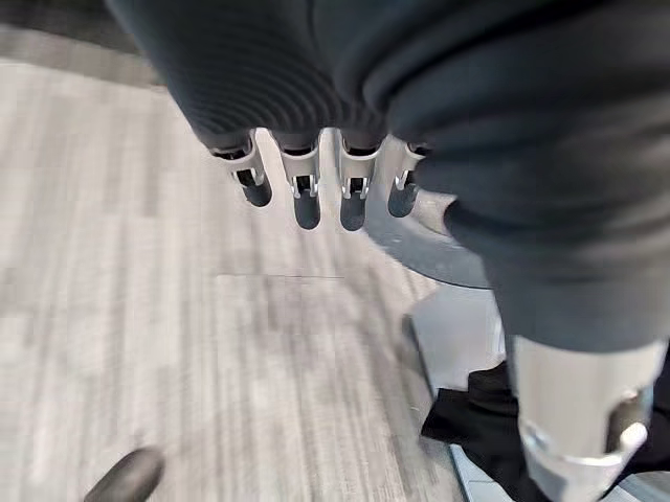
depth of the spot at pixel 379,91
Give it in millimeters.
That's 56 mm.
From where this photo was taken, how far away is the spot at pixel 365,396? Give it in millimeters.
About 616 mm.
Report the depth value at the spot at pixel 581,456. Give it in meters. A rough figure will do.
0.08 m from the camera.
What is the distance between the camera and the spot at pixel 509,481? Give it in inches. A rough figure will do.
It's about 20 in away.
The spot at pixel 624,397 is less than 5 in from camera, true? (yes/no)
yes
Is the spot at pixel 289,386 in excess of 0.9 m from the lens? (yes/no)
no
